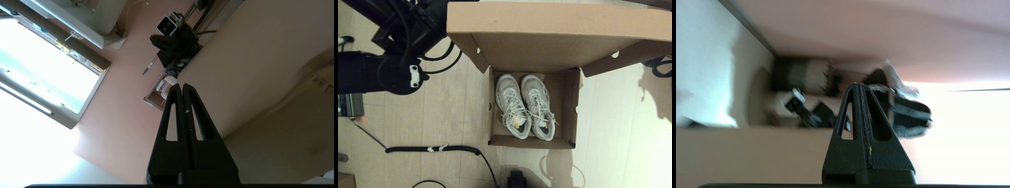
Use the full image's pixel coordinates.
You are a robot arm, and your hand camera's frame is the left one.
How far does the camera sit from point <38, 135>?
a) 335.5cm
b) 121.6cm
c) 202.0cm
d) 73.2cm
c
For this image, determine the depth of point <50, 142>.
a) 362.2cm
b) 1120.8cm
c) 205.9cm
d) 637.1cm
c
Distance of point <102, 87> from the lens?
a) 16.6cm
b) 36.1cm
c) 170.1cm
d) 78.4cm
c
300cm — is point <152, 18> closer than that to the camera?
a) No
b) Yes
b
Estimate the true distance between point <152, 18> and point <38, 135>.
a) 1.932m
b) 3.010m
a
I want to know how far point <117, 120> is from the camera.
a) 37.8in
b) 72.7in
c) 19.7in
b
